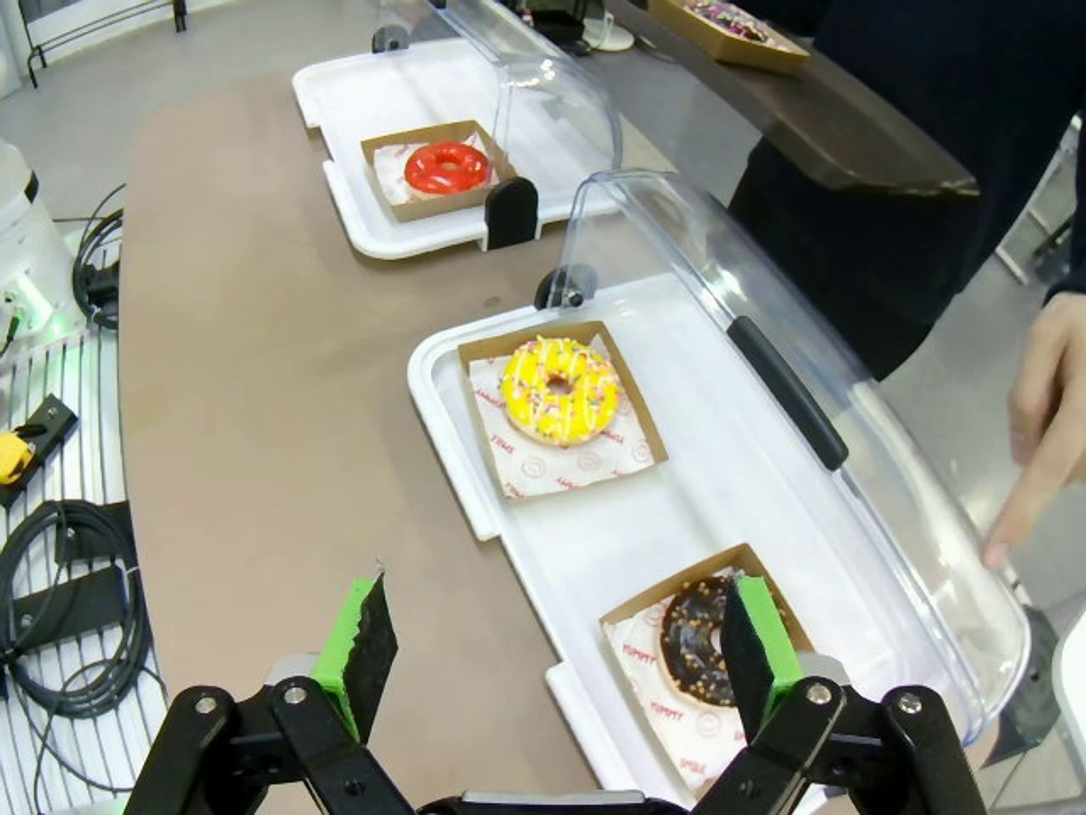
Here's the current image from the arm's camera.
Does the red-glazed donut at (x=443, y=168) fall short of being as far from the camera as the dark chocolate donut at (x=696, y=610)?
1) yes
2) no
2
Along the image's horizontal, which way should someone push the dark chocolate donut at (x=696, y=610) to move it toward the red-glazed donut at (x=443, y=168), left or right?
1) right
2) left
2
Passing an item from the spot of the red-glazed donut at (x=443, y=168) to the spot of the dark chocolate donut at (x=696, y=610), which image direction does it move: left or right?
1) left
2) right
2
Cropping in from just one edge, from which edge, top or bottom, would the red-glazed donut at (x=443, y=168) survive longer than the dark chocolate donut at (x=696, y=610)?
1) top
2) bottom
2
